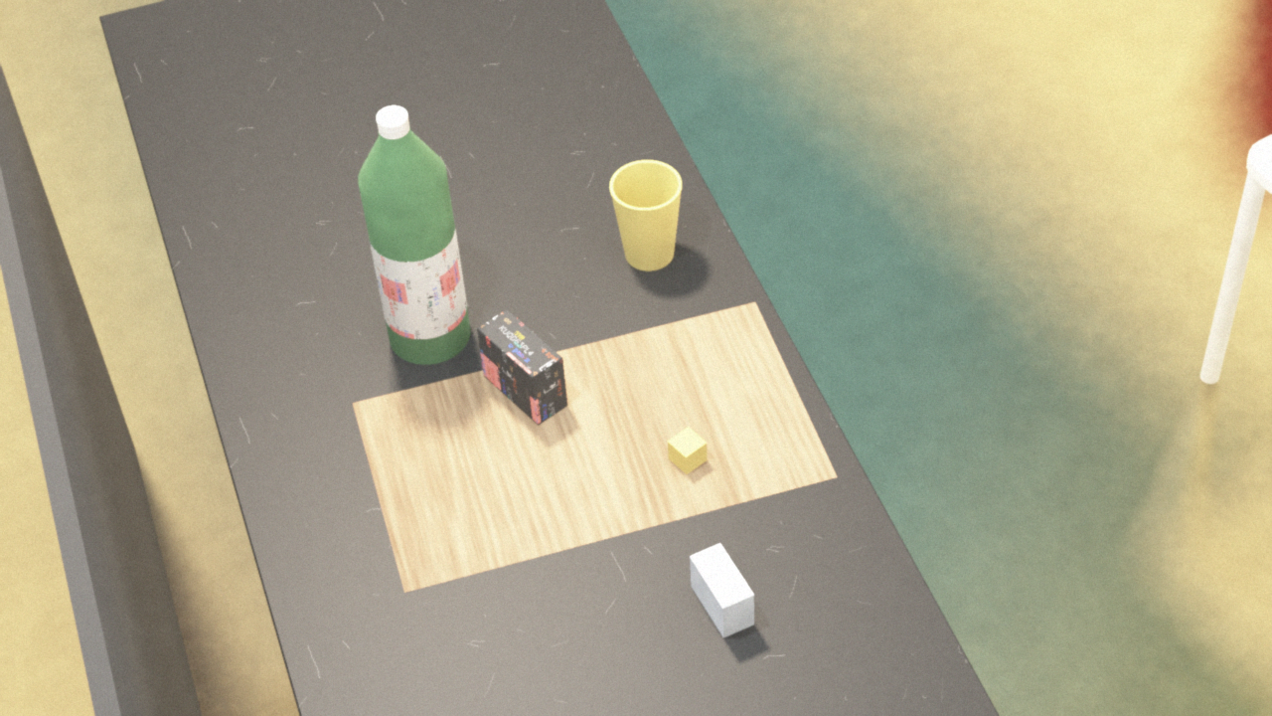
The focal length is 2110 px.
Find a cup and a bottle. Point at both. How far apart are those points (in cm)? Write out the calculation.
Cup: pixel (647, 212), depth ≈ 222.7 cm
Bottle: pixel (413, 244), depth ≈ 209.8 cm
Offset across the image ≈ 23.7 cm
Depth offset = 222.7 - 209.8 = 12.9 cm
Distance = √(offset across the image² + depth offset²) = √(23.7² + 12.9²) = 27.0 cm
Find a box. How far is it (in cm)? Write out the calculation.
Pixel: (523, 367)
Edge pixels: (479, 327), (566, 406)
Apparent size = √((566 - 479)² + (406 - 327)²) = 118 px
Physical size ≈ 12.1 cm
Depth = focal length × physical size / apparent size = 2110 × 12.1 / 118 = 216.4 cm
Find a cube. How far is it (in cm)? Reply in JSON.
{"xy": [687, 450], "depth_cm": 210.1}
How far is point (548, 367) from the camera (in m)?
2.120
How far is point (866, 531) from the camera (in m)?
2.060
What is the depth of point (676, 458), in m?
2.116
